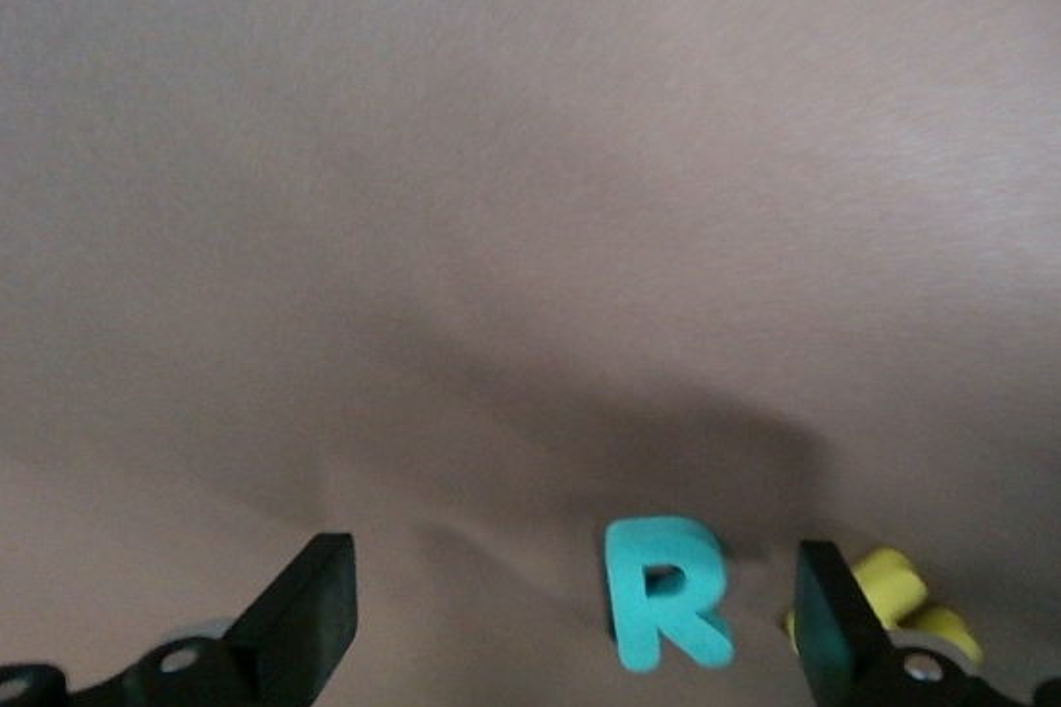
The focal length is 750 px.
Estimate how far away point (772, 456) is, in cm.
16.0
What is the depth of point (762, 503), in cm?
16.3
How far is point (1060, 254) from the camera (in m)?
0.15
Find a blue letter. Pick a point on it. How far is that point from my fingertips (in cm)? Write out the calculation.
Where the fingertips would meet: at (577, 577), depth ≈ 16.4 cm
Blue letter: at (671, 603), depth ≈ 16.3 cm
Ahead = object depth - fingertip depth = 16.3 - 16.4 = -0.1 cm
Right of the fingertips ≈ 2.1 cm
Down from the fingertips ≈ 0.5 cm
Straight-line distance = √(ahead² + right² + down²) = √((-0.1)² + 2.1² + 0.5²) = 2.2 cm
